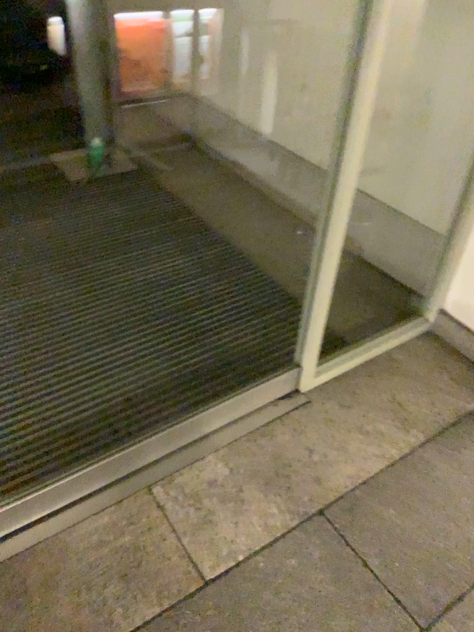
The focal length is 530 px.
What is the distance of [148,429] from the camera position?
1.55 metres

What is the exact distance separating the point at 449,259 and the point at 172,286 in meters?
1.08

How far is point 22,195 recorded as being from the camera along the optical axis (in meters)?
2.76

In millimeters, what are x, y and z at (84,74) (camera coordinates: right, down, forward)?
(-802, -1240, 2791)

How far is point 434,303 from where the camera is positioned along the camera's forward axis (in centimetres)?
199

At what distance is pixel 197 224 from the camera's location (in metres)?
2.61

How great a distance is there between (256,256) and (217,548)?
1386 millimetres

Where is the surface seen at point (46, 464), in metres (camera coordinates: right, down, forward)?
(-0.53, 0.44, 1.49)

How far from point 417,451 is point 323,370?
375mm

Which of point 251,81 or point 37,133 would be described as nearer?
point 251,81

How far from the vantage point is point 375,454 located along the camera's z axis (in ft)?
5.23

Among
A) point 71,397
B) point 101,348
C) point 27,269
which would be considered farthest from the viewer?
point 27,269

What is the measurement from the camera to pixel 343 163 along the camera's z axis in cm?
131

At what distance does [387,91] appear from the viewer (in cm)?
129

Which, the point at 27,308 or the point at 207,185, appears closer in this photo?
the point at 27,308

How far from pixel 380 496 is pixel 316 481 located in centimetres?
18

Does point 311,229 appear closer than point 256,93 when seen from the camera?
Yes

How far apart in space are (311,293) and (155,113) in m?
2.66

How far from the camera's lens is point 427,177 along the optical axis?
206 centimetres

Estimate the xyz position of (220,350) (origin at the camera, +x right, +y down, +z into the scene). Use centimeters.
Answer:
(-6, 15, 191)

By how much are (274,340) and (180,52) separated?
7.59 feet

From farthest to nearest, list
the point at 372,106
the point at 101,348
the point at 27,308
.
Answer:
the point at 27,308
the point at 101,348
the point at 372,106

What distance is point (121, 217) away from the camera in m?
2.62
